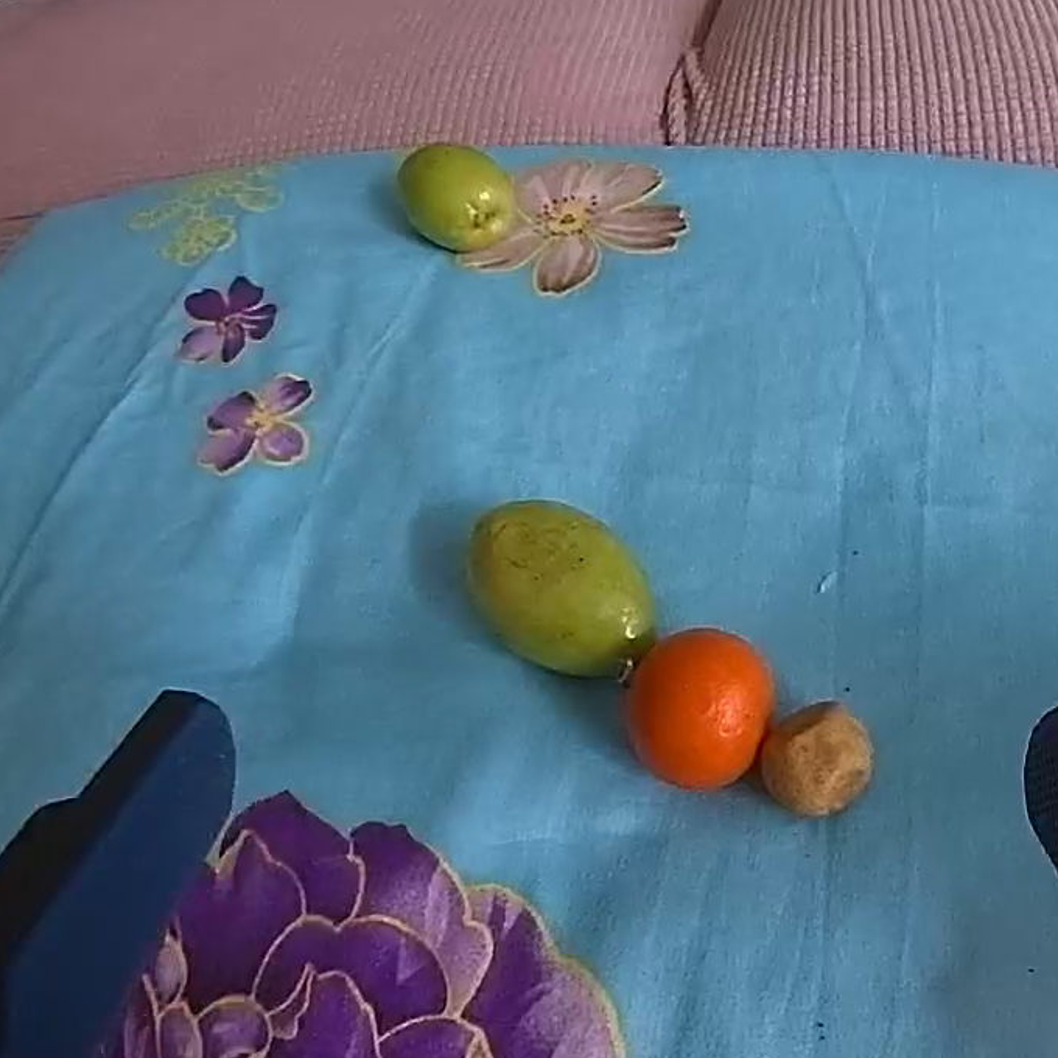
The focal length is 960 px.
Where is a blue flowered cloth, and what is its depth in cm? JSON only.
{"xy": [963, 436], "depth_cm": 26.6}
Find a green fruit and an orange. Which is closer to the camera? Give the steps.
Green fruit: pixel (557, 584), depth ≈ 21.8 cm
Orange: pixel (704, 696), depth ≈ 19.6 cm
Compare the depths: 19.6 < 21.8
Answer: orange
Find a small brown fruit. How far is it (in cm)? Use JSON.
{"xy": [817, 760], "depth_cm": 18.8}
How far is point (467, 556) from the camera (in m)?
0.233
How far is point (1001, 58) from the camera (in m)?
0.432
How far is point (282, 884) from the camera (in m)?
0.191
